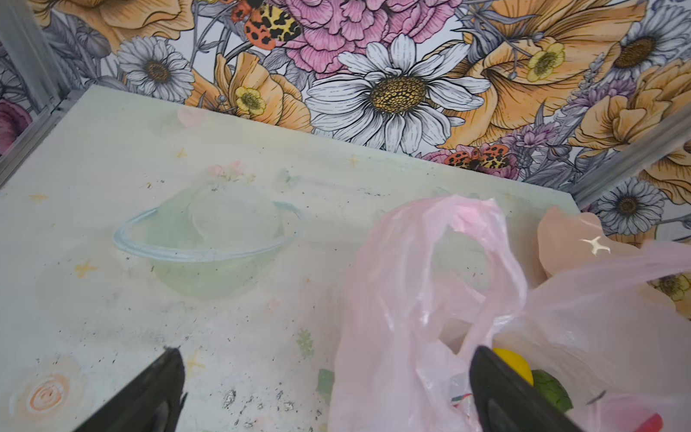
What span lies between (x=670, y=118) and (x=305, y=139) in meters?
0.74

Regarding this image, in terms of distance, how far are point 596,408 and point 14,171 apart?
75.7 centimetres

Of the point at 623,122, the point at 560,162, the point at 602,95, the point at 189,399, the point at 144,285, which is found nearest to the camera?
the point at 189,399

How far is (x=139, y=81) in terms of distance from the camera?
52.0 centimetres

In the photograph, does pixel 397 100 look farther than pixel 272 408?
Yes

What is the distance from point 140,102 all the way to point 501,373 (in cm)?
67.4

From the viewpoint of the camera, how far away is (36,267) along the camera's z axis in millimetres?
349

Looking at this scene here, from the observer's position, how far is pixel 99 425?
6.0 cm

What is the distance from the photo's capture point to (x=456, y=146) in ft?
2.20

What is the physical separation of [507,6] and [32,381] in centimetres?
76.0

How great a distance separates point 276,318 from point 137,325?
17.0 cm

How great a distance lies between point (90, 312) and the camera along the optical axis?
0.34 meters

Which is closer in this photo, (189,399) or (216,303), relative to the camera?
(189,399)

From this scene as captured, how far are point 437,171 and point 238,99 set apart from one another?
0.45 m

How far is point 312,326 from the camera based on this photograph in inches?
16.34

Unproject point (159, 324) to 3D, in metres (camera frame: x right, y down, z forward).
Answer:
(-0.235, 0.128, 0.360)

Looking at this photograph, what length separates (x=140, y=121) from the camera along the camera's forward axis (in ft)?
1.67

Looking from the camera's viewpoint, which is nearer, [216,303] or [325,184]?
[216,303]

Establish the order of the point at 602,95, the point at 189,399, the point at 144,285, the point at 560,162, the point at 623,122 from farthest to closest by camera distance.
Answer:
the point at 560,162
the point at 623,122
the point at 602,95
the point at 144,285
the point at 189,399

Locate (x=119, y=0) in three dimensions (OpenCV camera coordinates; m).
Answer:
(-0.349, -0.311, 0.414)

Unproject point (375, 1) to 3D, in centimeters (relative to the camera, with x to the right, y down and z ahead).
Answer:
(4.5, -30.7, 43.4)

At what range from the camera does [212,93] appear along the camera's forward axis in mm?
545

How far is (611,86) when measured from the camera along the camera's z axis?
56.2 centimetres
